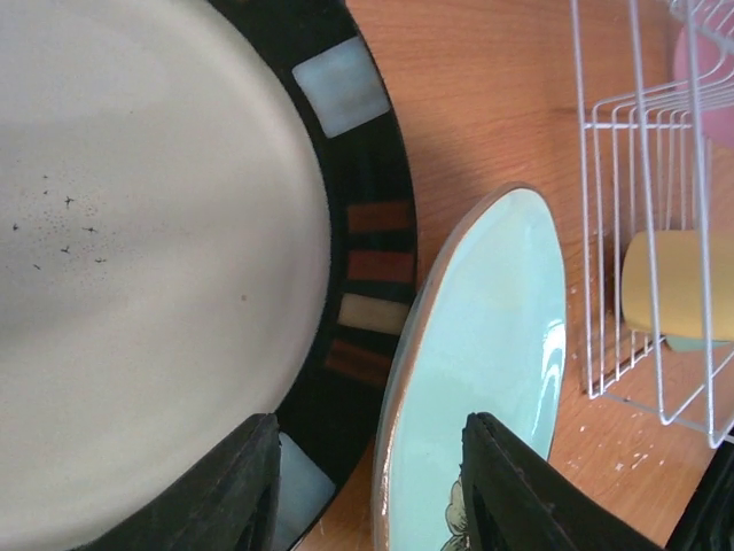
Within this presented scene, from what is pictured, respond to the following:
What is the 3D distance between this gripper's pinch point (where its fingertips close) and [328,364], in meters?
0.065

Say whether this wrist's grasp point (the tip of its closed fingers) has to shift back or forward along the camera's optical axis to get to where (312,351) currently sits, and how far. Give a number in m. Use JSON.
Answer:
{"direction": "forward", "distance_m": 0.063}

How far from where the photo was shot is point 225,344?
0.470 feet

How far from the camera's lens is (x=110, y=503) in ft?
0.394

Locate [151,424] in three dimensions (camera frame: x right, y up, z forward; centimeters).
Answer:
(-6.1, -4.3, 12.9)

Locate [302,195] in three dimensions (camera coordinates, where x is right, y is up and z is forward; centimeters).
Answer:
(-2.1, 2.8, 15.8)

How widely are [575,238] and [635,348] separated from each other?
0.133 metres

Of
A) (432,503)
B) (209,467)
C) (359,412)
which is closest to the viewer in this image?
(209,467)

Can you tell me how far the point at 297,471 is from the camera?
145 mm

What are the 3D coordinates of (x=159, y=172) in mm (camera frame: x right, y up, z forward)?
(-60, 31, 132)

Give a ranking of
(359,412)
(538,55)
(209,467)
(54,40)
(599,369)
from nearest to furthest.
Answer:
(209,467) → (54,40) → (359,412) → (538,55) → (599,369)

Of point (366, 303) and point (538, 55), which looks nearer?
point (366, 303)

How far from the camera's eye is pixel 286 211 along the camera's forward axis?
6.13 inches

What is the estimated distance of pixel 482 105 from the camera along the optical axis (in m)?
0.255

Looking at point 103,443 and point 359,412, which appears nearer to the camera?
point 103,443

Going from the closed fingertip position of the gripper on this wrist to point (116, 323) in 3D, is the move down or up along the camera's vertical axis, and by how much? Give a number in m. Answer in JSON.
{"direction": "up", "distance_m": 0.022}

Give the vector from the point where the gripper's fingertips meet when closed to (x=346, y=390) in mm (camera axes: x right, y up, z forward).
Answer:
(-7, -5, 62)

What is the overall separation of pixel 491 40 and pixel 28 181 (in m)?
0.246

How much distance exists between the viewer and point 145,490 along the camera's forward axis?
0.125 metres

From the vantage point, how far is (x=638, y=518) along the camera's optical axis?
38.3 cm

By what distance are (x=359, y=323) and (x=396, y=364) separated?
3.8cm

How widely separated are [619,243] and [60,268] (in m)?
0.374

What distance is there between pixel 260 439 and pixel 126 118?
0.325 ft

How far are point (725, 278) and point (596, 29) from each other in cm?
20.3

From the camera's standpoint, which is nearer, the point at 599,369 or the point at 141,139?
the point at 141,139

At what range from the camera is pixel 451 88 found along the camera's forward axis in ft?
0.786

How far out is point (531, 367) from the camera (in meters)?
0.248
